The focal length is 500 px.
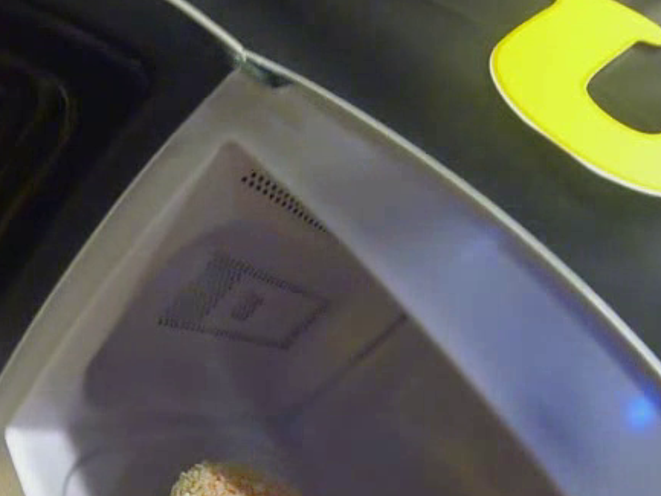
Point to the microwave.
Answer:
[345,386]

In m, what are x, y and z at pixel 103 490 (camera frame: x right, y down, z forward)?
(-0.103, 0.122, 0.178)

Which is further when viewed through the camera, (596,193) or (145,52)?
(596,193)

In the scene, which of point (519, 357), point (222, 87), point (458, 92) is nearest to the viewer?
point (519, 357)

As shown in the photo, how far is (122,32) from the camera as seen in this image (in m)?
0.119

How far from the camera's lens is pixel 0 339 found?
16.3 centimetres

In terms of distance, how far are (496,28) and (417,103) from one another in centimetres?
17.8

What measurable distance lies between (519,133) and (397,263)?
0.477 meters

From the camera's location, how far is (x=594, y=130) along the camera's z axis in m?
0.484

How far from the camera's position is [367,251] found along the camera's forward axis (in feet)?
0.392

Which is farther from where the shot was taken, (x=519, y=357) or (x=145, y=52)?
(x=145, y=52)

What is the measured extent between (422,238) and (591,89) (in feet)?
1.761

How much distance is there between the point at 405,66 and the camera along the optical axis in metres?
0.566

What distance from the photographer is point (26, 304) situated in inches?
6.35

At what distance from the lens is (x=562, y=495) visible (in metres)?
0.078

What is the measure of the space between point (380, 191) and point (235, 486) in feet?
0.332

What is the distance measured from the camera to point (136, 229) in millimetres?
158

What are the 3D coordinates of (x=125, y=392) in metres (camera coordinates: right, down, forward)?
(-0.100, 0.078, 0.213)
